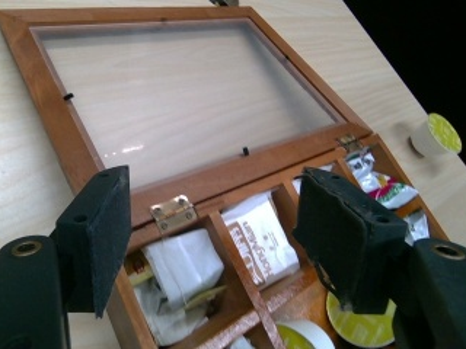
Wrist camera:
The true width of the lone pod is 0.05 metres.
Relative to the camera, the lone pod sits at a depth of 0.37 metres.
